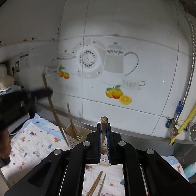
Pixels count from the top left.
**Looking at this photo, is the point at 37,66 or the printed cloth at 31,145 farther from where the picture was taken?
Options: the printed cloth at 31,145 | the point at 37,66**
the point at 37,66

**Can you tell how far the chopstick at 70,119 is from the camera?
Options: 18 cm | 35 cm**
35 cm

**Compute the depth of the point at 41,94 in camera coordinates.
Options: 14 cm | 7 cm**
14 cm

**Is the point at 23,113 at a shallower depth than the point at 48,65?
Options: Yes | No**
Yes

